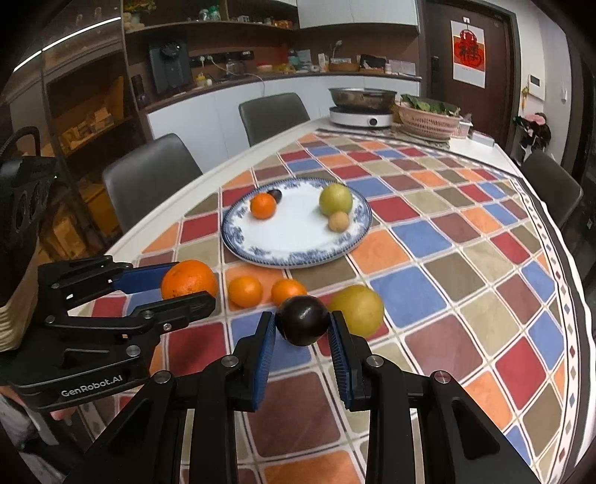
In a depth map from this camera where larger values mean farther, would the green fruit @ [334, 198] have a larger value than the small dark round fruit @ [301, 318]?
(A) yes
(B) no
A
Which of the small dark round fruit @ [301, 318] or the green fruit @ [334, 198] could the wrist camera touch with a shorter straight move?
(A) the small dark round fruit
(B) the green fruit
A
